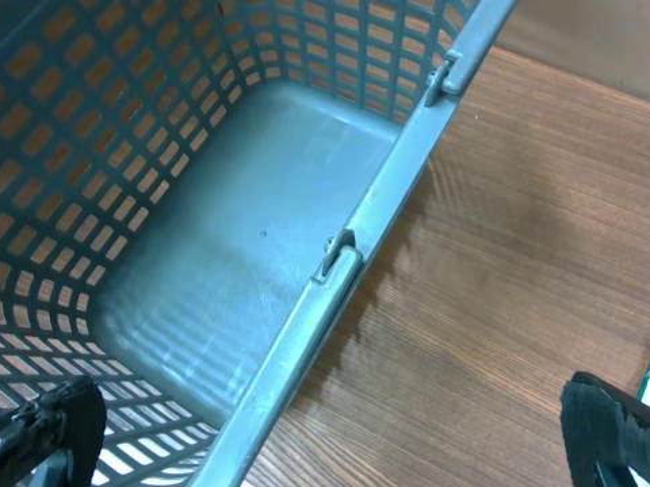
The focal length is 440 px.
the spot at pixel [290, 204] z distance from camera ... 19 in
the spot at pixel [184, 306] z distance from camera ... 18 in
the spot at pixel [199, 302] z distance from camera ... 18 in
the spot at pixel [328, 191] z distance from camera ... 19 in
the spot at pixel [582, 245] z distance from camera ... 18 in
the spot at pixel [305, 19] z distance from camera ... 17 in
